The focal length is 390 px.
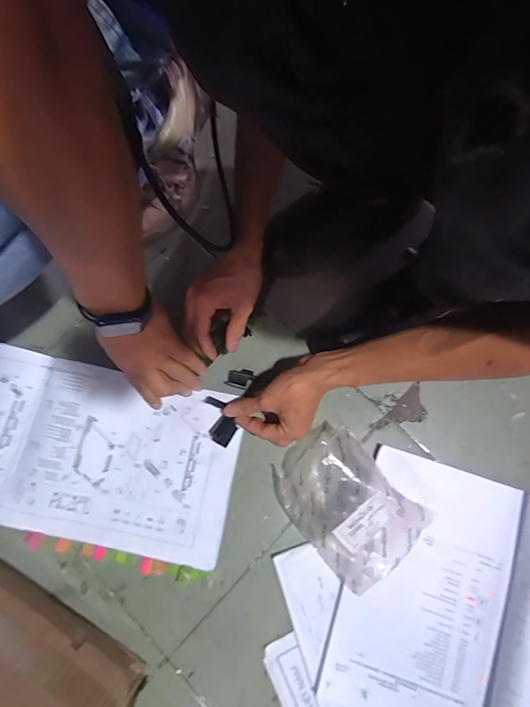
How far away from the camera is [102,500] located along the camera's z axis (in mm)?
483

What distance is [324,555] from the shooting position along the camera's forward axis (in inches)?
18.71

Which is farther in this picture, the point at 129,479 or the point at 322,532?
the point at 129,479

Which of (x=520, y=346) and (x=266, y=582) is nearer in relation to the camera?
(x=520, y=346)

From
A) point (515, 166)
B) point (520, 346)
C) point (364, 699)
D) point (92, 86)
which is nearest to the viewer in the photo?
point (515, 166)

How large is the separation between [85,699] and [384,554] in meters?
0.318

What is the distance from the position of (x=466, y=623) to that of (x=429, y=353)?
0.331 metres

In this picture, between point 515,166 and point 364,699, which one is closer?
point 515,166

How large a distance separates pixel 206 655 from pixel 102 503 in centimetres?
21.2

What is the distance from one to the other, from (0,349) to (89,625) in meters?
0.351

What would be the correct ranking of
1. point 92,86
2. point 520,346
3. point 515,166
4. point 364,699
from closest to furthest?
1. point 515,166
2. point 92,86
3. point 520,346
4. point 364,699

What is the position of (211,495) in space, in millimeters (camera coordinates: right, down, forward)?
(-66, 176, 486)

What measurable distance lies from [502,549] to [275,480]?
28.2cm

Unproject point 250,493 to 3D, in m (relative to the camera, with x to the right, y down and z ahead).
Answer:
(-0.018, 0.180, 0.506)

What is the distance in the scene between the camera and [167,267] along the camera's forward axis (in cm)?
58.1

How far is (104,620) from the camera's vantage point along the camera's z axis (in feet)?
1.521

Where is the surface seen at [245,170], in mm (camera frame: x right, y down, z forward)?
(-22, -202, 434)

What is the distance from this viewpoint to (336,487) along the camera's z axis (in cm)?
43.9

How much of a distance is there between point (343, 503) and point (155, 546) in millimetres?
233

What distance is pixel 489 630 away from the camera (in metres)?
0.444

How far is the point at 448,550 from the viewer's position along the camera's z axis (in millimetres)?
480

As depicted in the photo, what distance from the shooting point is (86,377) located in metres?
0.512

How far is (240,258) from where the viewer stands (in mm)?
448
